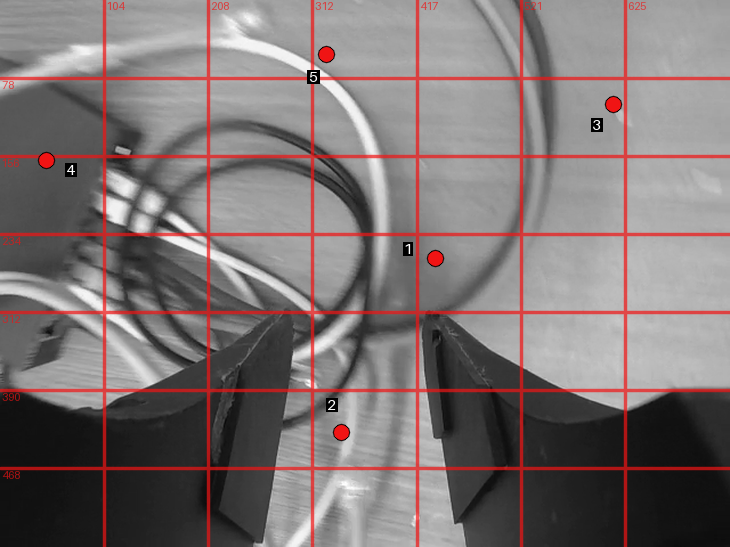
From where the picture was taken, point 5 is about 23 centimetres away.
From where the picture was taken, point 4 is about 24 centimetres away.
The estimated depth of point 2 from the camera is 25 centimetres.
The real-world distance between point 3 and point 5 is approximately 14 centimetres.
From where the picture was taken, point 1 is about 23 centimetres away.
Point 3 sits 20 centimetres from the camera.
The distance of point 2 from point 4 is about 22 centimetres.
